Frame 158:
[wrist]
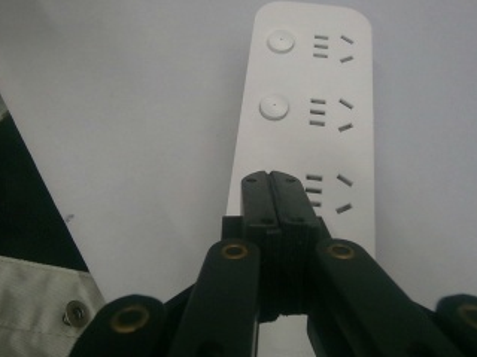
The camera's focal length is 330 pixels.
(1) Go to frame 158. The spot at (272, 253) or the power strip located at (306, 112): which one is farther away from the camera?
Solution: The power strip located at (306, 112)
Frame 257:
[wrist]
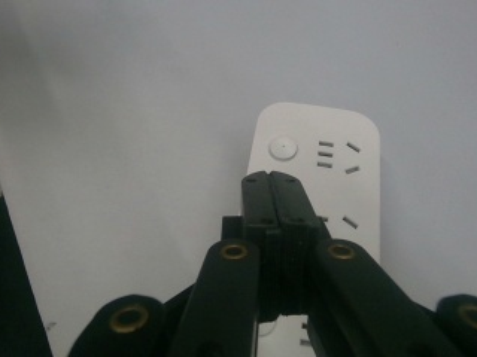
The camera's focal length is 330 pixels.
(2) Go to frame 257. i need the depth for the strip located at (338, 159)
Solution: 170 millimetres
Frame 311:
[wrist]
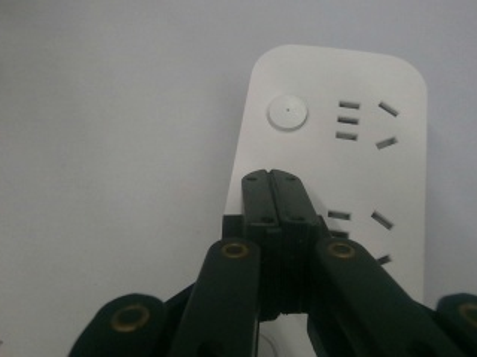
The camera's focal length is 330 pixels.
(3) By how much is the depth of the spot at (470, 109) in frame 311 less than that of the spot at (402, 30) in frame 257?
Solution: 101 millimetres
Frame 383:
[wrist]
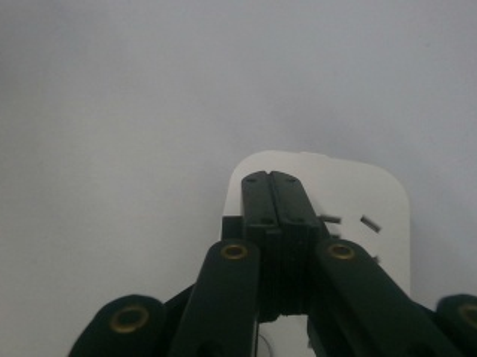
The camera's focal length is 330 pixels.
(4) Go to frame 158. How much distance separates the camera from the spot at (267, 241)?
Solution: 73 millimetres
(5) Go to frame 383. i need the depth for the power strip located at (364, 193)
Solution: 121 millimetres
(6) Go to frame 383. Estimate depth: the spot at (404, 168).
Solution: 161 millimetres
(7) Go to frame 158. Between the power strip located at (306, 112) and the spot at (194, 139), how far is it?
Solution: 69 millimetres
